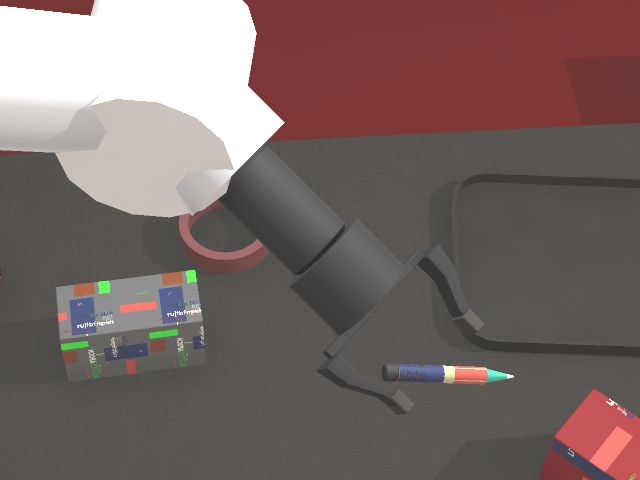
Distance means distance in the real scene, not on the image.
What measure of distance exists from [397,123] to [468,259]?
1.004 m

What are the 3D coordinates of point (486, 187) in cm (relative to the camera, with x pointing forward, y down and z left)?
(143.8, -5.5, -17.6)

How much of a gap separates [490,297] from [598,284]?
0.112 metres

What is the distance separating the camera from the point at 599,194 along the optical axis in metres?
1.438

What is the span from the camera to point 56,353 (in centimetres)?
129.8

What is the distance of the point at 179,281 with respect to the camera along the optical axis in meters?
1.263

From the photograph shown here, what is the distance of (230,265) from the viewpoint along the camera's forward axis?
135.1cm

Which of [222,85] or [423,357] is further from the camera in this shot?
[423,357]

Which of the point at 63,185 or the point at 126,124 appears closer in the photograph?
the point at 126,124

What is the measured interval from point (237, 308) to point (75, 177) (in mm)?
506

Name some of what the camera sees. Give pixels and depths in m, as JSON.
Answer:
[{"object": "box", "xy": [130, 325], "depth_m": 1.232}]

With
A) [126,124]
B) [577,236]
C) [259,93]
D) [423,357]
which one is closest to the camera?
[126,124]

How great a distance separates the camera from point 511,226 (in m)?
1.407

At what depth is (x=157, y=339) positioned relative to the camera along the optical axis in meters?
1.249

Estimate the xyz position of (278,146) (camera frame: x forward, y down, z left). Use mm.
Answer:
(1468, -101, 45)

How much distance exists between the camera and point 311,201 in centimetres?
85.8

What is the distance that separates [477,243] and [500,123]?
39.66 inches

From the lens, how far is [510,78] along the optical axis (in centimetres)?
243.4
